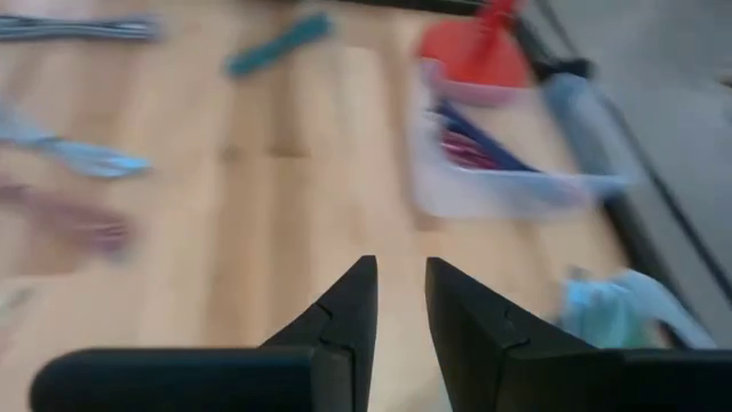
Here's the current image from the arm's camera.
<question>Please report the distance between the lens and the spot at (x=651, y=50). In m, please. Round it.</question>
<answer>about 2.65 metres</answer>
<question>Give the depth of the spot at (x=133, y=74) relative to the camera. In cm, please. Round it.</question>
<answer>about 38 centimetres</answer>
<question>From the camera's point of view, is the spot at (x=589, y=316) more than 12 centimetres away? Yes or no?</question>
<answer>yes</answer>
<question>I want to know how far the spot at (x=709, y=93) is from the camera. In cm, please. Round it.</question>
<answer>about 247 centimetres</answer>
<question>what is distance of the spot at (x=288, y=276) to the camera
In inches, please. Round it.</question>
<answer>about 12 inches</answer>
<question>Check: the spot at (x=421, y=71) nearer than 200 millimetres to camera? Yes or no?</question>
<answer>no</answer>
